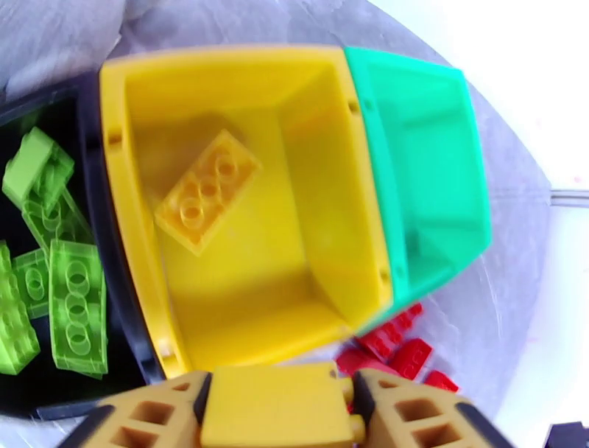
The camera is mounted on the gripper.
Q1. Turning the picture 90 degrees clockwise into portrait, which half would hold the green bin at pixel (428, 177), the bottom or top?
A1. bottom

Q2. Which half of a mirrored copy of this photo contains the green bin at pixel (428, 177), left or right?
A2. left

